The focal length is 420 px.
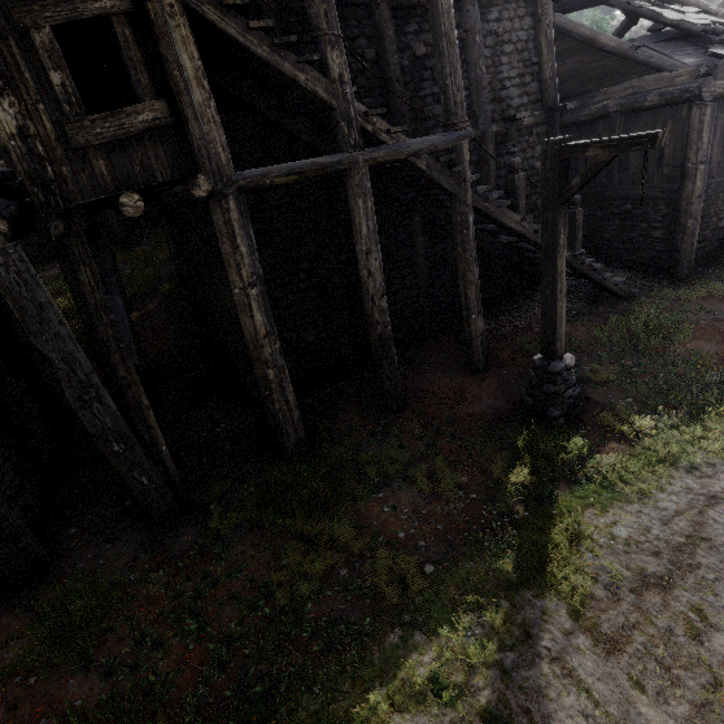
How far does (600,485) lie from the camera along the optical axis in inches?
251

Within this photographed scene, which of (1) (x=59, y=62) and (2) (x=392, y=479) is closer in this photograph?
(1) (x=59, y=62)

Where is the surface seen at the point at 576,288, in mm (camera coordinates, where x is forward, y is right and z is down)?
(13006, 6585, -2254)

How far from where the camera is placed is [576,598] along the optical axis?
476 centimetres

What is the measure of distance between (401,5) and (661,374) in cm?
942

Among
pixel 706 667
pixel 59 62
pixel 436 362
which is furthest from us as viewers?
pixel 436 362

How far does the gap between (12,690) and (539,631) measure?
6.07 m

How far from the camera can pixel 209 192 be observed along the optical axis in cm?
610

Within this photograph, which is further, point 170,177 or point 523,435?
point 523,435

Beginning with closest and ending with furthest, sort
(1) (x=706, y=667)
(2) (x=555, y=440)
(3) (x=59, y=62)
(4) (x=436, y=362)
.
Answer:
(1) (x=706, y=667), (3) (x=59, y=62), (2) (x=555, y=440), (4) (x=436, y=362)

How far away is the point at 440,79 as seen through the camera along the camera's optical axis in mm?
7614

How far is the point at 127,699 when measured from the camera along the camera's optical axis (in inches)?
167

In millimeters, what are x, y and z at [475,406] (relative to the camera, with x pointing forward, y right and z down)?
(8825, 2374, 944)

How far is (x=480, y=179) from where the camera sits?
11102mm

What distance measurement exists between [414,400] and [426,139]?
17.1 feet

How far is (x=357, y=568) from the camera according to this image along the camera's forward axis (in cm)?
565

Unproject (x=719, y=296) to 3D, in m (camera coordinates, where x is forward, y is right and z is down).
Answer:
(11.47, 9.57, -1.76)

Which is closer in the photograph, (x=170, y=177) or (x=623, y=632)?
(x=623, y=632)

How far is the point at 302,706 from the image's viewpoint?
417 cm

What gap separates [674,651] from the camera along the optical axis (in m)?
4.22

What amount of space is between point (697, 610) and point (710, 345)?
7159mm

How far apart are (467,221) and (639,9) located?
396 inches

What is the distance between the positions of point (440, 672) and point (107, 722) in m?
3.58
